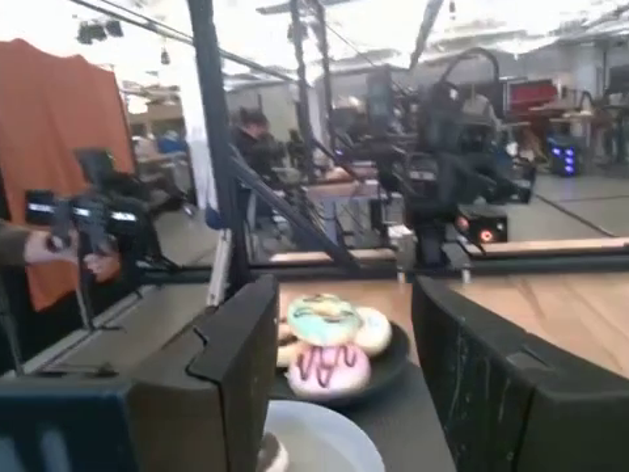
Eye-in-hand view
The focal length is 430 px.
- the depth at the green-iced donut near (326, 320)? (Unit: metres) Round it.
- ~0.5 meters
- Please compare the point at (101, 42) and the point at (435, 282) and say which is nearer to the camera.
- the point at (435, 282)
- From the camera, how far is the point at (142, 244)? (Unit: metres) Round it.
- ~0.9 meters
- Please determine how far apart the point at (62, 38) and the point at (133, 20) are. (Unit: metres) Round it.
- ~0.7 meters
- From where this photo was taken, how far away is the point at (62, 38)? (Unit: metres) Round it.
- ~3.2 meters
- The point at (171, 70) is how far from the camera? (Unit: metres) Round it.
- ~4.0 meters
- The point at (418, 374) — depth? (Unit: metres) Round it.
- ~0.5 meters
